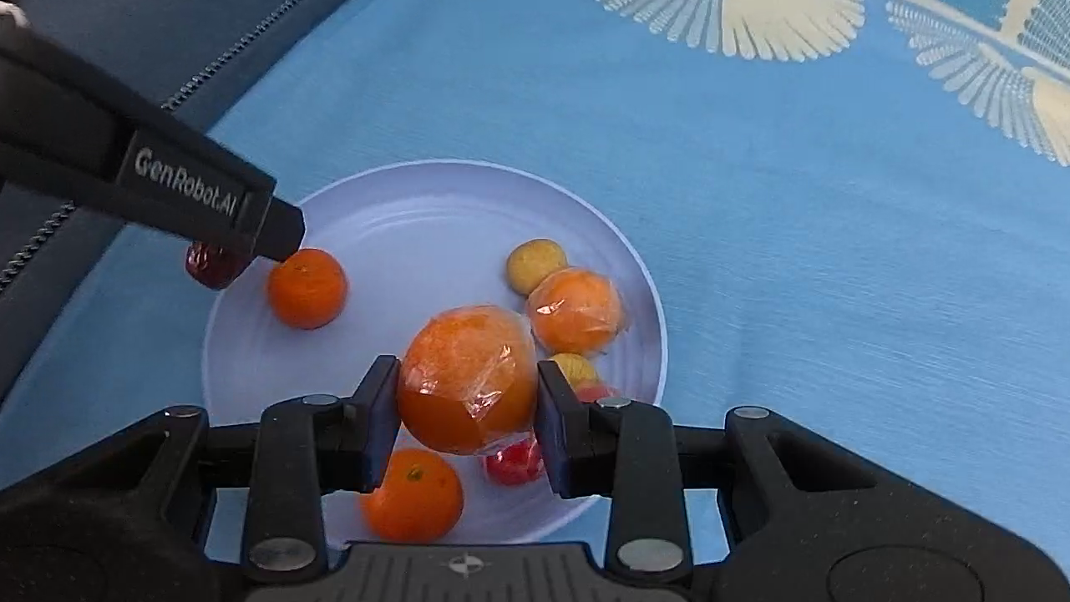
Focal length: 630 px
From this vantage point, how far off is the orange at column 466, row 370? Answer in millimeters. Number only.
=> 126
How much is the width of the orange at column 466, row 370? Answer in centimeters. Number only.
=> 2.9
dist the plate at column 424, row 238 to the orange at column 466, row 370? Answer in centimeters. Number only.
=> 19.2
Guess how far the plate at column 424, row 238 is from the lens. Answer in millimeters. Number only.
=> 315
